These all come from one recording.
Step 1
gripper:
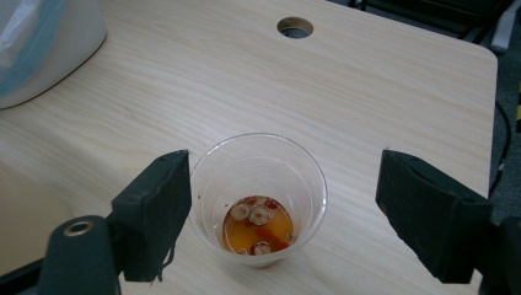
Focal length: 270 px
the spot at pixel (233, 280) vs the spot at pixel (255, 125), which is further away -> The spot at pixel (255, 125).
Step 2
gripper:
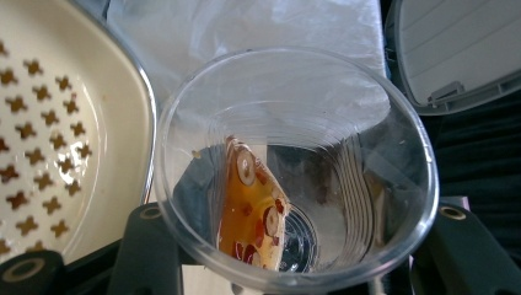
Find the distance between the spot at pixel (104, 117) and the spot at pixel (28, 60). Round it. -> 4 cm.
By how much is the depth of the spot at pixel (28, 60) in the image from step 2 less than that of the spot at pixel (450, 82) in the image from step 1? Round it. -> 20 cm.
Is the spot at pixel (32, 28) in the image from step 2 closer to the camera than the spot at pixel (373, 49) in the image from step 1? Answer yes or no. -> Yes.
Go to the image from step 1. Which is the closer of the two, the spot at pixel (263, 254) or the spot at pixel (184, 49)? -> The spot at pixel (263, 254).
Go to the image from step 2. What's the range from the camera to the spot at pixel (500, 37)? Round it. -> 23 cm.
